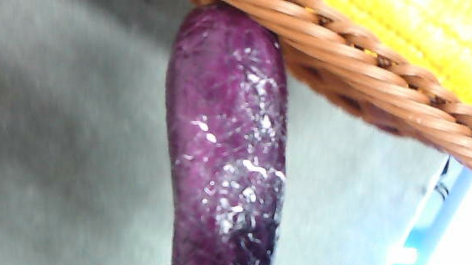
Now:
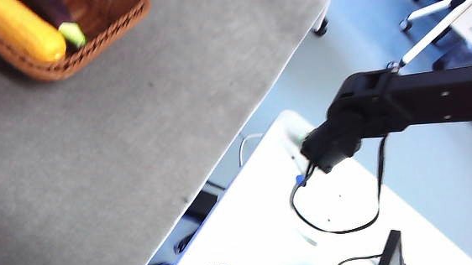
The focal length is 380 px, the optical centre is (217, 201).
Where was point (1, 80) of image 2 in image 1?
[138, 41]
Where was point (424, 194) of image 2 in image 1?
out of view
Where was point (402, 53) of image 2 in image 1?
out of view
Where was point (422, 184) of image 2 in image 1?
out of view
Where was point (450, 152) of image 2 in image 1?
out of view
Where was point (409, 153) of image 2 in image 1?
out of view
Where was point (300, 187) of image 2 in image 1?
out of view
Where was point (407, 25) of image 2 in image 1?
out of view
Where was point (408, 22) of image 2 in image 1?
out of view
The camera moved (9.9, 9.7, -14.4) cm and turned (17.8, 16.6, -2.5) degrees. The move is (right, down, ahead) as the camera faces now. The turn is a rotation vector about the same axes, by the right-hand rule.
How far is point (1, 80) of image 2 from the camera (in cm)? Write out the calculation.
Match in image 1: (138, 41)
Lens distortion: small
With the camera's turn undone = (138, 41) rotated by (-17.8, -16.6, 2.5) degrees = (29, 153)
Shift in y = 153 - 80 = 73 px
Pixels from centre = 153 - 201 = -48 px
Depth = (focal length * move down - pixels from centre * move ahead) / shift = (380 * 9.7 - (-48) * (-14.4)) / 73 = (3686 - 691.2) / 73 = 2994.8 / 73 = 41.0 cm
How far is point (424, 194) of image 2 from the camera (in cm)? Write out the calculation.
Match in image 1: out of view, so can't triangulate
Depth by eye ≈ 188.8 cm
